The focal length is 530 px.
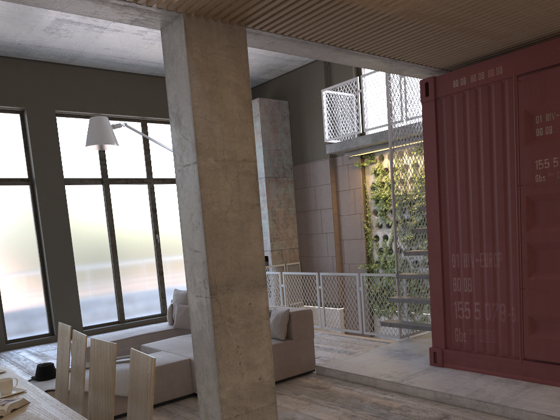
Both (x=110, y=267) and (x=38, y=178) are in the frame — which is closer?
(x=38, y=178)

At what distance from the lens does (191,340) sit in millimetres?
6551

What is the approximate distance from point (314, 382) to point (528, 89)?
3626 millimetres

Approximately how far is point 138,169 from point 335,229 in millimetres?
4295

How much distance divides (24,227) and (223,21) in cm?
739

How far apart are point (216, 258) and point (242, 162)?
751mm

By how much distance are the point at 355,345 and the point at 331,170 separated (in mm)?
4570

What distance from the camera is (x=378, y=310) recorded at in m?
10.3

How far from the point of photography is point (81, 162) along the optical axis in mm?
10657

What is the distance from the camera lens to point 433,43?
496 centimetres

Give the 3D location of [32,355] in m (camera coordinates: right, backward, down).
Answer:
(-4.15, -8.65, 2.41)

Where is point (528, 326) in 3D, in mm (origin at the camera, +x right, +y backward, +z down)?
(2366, -4964, 1105)

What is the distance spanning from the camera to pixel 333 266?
1123 centimetres

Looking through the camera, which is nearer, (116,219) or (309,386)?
(309,386)

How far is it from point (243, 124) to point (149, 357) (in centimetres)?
210

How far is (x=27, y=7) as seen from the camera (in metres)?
8.05

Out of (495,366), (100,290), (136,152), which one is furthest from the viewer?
(136,152)

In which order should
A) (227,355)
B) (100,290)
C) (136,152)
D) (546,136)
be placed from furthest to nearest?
(136,152)
(100,290)
(546,136)
(227,355)

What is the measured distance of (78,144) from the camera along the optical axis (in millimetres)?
10659

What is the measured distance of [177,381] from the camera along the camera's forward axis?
18.1 ft

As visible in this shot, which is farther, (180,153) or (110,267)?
(110,267)

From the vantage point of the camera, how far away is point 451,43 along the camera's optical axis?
196 inches

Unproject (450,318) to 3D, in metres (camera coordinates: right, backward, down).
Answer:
(1.85, -5.67, 1.17)
